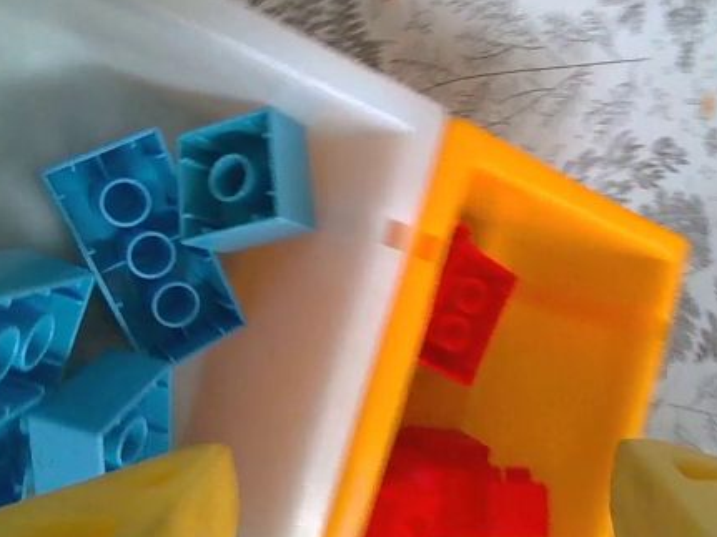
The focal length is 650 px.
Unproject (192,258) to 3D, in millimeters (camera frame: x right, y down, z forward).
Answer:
(-47, -3, 191)

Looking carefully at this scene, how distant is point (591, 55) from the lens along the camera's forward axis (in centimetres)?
29.5

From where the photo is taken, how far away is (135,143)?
18.0cm

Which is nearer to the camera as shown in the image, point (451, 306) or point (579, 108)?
point (451, 306)

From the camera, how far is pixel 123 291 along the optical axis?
0.604 feet

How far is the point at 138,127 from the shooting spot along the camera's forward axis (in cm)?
19.8

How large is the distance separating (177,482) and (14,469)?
11.9cm

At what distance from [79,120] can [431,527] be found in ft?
0.550

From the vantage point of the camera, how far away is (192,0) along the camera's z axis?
0.130 m

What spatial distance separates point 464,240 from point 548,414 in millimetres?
73

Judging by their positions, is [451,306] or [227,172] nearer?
[227,172]

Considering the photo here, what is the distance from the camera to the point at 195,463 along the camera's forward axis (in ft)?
0.284

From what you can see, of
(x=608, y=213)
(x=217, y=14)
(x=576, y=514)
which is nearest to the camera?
(x=217, y=14)

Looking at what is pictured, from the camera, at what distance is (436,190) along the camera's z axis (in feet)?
0.536

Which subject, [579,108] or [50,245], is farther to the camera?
[579,108]

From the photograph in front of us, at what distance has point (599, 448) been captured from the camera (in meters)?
0.227

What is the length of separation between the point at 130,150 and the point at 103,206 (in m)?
0.017

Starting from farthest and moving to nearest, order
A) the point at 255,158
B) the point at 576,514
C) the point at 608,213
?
the point at 576,514
the point at 608,213
the point at 255,158

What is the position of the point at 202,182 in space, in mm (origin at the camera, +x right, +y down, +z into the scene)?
(-43, -24, 182)

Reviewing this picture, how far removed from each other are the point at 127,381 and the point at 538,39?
217 mm

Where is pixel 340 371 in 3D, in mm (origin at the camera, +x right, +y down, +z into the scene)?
(-4, 25, 160)

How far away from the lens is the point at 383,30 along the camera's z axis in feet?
0.781

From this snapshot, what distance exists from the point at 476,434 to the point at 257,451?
4.62 inches
